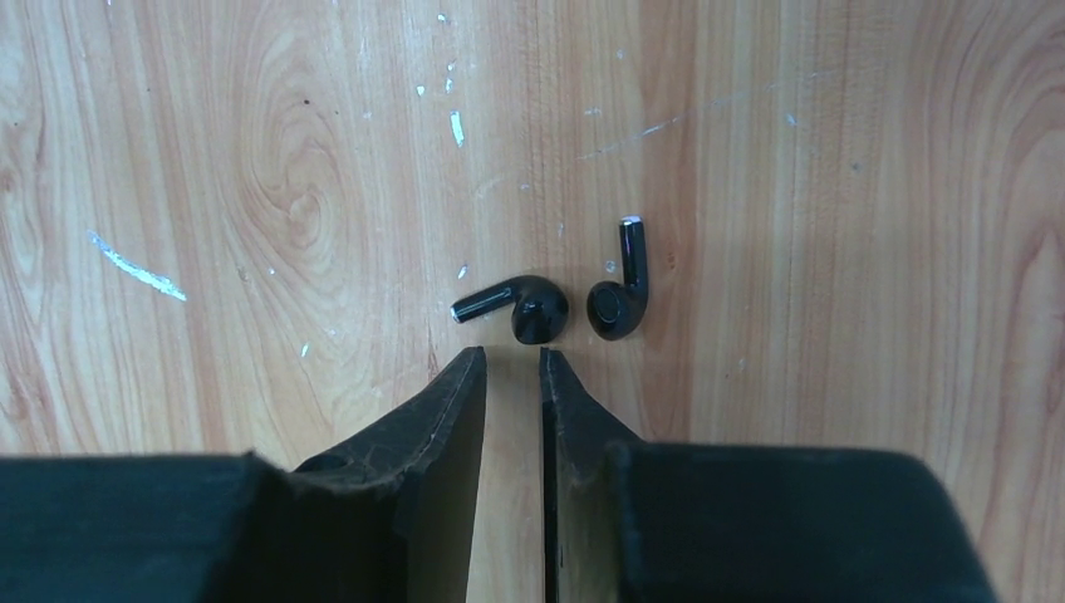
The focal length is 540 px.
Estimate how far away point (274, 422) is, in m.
0.167
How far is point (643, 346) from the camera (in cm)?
14.9
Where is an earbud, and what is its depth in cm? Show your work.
Location: (616, 300)
Endpoints: (602, 336), (645, 239)
Apparent size = sqrt((645 - 602)^2 + (336 - 239)^2) = 106 px
Physical size ≈ 2.7 cm
Depth = focal length * physical size / apparent size = 540 * 2.7 / 106 = 13.8 cm
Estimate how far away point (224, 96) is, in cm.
14.5
